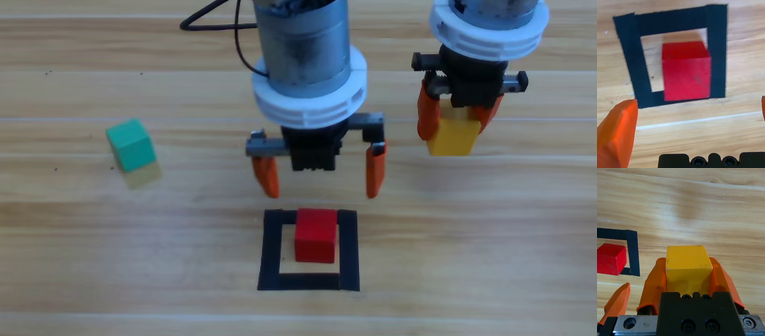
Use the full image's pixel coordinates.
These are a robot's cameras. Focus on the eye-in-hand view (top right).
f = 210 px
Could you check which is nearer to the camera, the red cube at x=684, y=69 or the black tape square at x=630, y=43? Of the red cube at x=684, y=69 and the black tape square at x=630, y=43, nearest the camera position is the red cube.
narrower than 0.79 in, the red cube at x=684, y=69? no
